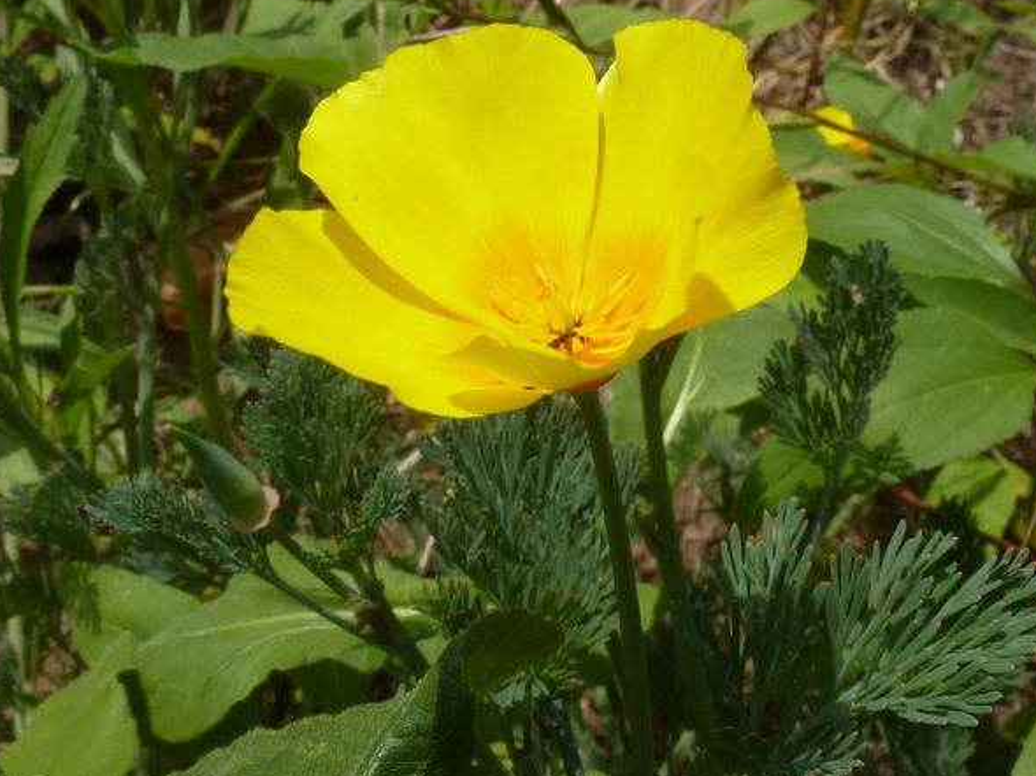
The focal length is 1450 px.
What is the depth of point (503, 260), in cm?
17.1
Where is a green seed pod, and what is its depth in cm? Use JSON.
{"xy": [229, 481], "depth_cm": 15.6}
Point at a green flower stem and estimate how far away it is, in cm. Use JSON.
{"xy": [661, 471], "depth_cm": 16.7}
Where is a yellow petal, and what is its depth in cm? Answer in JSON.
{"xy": [357, 313], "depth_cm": 15.1}
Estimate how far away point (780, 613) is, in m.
0.16
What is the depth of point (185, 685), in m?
0.19
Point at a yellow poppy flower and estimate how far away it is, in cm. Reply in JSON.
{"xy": [524, 215], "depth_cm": 16.9}
